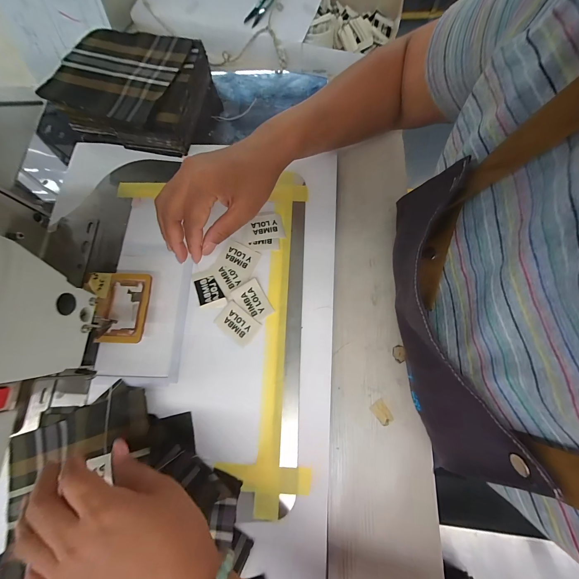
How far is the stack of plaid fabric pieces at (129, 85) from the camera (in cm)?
35.6
